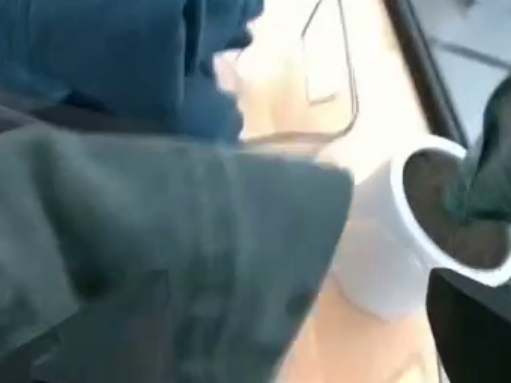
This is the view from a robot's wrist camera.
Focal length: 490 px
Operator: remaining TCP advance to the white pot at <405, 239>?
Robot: 5.2 inches
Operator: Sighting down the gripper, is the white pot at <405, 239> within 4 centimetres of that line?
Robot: no
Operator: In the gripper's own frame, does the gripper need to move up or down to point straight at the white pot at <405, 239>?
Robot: down
